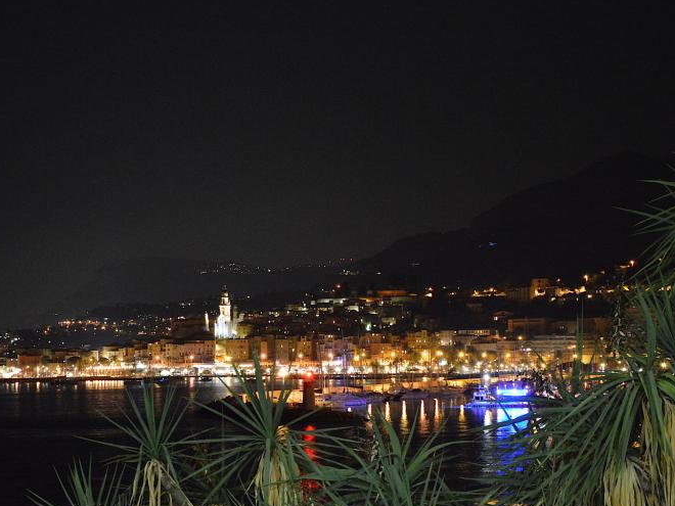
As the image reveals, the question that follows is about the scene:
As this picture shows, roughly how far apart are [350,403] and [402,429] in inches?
1016

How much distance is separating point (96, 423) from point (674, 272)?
188 feet

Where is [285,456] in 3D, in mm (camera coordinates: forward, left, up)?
(5223, 265, -1047)

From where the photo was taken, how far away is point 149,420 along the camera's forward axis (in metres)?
5.38

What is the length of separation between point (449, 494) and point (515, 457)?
16.4 inches

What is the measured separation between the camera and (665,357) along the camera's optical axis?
18.3 feet

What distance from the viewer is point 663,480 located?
15.8 ft

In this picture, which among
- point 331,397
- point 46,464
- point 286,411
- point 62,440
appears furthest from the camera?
point 331,397

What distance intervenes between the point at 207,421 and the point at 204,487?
5756 cm

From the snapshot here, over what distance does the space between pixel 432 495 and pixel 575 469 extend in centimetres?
71

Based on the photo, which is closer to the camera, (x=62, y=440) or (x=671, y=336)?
(x=671, y=336)

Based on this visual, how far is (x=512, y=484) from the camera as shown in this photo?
5523mm

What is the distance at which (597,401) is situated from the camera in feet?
16.2

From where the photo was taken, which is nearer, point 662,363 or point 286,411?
point 662,363

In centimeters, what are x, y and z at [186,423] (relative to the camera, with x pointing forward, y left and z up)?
(6091, 901, -1021)

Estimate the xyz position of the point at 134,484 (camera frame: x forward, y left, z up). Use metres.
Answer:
(5.47, 1.09, -1.24)

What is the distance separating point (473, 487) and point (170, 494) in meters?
22.6

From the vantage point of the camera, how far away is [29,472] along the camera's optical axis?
38013mm

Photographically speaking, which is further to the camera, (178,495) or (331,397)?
(331,397)

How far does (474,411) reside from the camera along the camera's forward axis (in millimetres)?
64723

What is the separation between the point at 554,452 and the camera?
496 centimetres

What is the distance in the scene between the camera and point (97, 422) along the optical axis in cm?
6109

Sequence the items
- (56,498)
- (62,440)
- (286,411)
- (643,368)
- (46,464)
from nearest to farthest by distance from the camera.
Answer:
(643,368)
(56,498)
(46,464)
(62,440)
(286,411)
